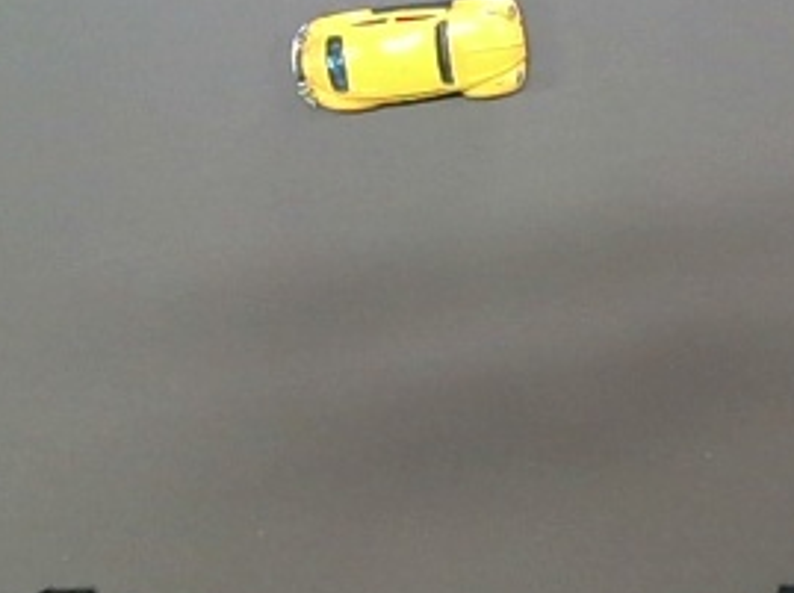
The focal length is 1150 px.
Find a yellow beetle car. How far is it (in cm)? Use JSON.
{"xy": [370, 57], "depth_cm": 52.8}
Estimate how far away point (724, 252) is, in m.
0.58
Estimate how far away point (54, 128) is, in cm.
55.9
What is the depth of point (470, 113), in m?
0.56
